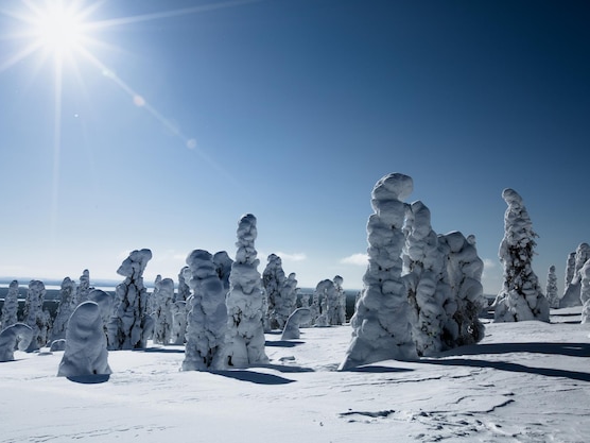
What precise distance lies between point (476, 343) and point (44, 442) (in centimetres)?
1390

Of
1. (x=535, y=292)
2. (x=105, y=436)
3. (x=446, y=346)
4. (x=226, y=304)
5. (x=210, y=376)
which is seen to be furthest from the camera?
(x=535, y=292)

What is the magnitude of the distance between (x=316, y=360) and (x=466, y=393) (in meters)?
10.7

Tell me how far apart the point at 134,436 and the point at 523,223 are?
24824 millimetres

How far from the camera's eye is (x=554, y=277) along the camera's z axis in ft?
171

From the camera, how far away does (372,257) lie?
1309cm

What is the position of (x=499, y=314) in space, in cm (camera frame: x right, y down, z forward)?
(1351, 619, 2384)

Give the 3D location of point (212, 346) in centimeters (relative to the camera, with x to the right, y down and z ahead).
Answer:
(-354, 539, 1544)

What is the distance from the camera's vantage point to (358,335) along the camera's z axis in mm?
12278

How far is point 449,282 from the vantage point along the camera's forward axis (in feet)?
49.6

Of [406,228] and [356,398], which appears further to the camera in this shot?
[406,228]

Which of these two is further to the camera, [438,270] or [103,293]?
[103,293]

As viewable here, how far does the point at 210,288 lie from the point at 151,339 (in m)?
33.7

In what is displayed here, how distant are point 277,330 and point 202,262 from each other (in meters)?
26.0

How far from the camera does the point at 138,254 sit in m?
27.6

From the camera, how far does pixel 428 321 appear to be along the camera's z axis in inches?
558

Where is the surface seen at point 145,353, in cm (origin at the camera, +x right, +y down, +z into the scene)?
(-878, 776, 2114)

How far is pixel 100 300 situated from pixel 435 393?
59.6 ft

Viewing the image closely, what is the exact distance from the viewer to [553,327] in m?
15.6

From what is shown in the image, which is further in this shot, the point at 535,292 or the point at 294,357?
the point at 535,292

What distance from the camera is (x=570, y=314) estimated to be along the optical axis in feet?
88.0

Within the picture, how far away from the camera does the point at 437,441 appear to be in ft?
13.0

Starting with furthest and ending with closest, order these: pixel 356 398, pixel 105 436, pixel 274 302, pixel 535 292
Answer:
1. pixel 274 302
2. pixel 535 292
3. pixel 356 398
4. pixel 105 436
